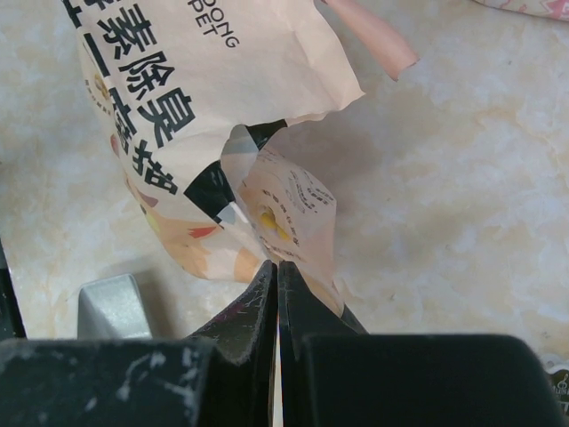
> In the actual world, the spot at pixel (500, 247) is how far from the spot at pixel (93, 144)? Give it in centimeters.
38.9cm.
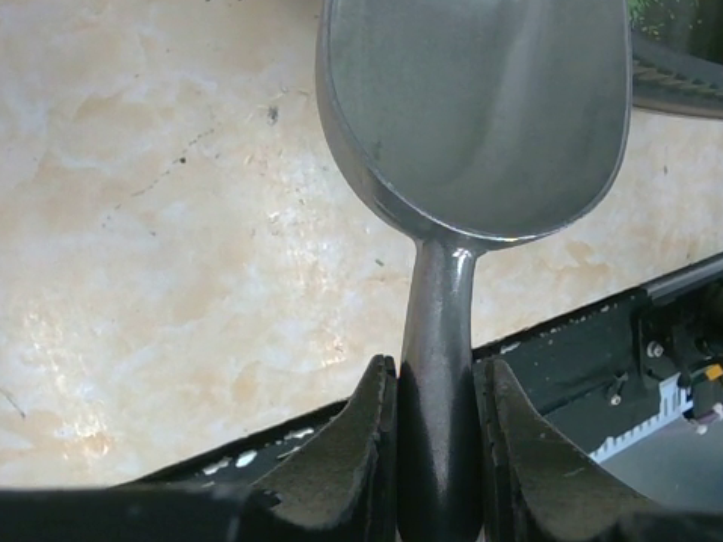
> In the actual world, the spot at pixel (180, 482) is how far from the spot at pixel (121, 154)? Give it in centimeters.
16.8cm.
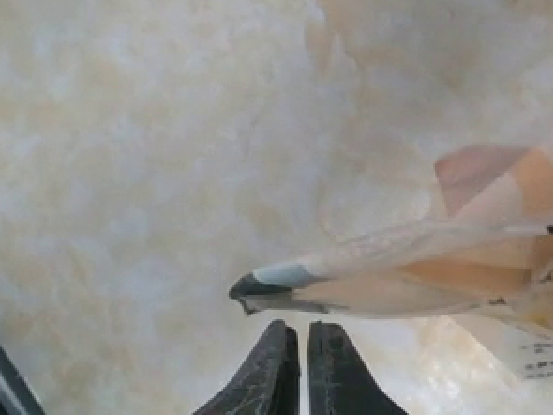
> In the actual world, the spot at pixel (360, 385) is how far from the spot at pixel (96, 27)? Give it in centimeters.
39.3cm.
